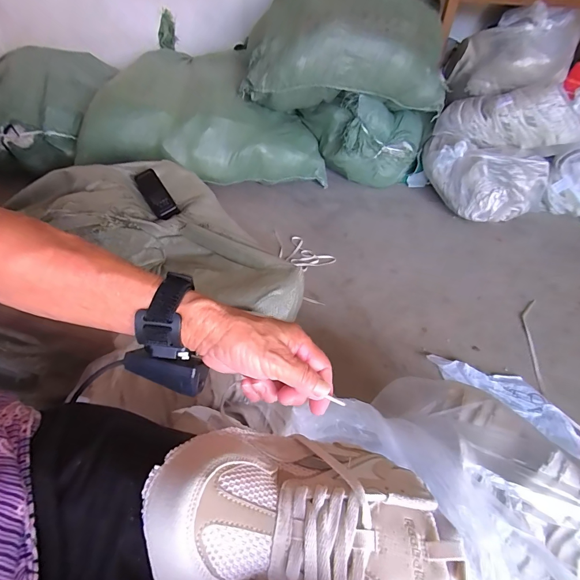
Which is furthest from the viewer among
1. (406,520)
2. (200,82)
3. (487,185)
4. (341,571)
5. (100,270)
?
(200,82)

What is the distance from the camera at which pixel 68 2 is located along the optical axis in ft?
6.07

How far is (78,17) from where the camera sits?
6.186 feet

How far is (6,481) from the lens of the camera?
207 millimetres

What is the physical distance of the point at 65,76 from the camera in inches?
55.08

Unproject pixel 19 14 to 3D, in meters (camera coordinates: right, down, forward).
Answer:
(-1.458, -1.486, 1.846)

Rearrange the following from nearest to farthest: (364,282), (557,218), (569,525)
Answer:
(569,525) → (364,282) → (557,218)

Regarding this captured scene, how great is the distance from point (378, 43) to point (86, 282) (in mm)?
1345

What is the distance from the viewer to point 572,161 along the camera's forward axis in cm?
126.3

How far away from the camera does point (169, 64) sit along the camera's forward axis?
1571 mm

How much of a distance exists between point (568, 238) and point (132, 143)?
159.0 cm

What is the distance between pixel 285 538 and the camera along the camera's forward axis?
21.4 cm

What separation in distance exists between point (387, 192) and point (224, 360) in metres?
1.33

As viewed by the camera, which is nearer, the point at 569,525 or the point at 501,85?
the point at 569,525

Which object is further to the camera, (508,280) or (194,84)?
(194,84)

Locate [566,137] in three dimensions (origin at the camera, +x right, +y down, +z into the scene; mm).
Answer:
(938, -517, 1163)

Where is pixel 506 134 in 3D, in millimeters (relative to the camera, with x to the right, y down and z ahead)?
(786, -566, 1245)

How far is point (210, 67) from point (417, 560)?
1.82 metres

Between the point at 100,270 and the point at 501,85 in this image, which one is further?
the point at 501,85

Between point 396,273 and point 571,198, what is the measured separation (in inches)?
32.47

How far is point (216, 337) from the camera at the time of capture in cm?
26.5

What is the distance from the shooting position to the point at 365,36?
1190 millimetres

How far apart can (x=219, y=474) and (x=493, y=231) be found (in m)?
1.28
